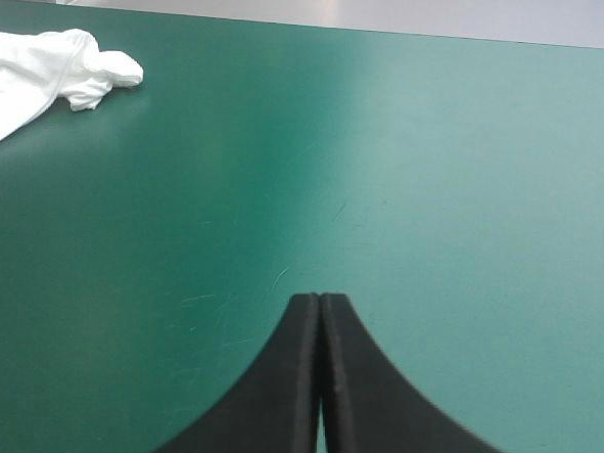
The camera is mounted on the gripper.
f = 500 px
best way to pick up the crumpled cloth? pinch a raised fold
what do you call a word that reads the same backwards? a palindrome
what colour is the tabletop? The tabletop is green.
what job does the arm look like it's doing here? probably handling or folding cloth
Estimate the camera's range to pixel [356, 412]. Report lengths in millimeters. Format: JSON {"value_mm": 73}
Estimate the camera's range to pixel [153, 432]. Report lengths in millimeters. Format: JSON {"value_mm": 285}
Distance from the spot at [45, 73] to pixel [153, 432], in millimeters? Format: JSON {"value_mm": 453}
From the camera's point of view, is the spot at [45, 73] more than 1300 millimetres away? Format: JSON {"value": false}
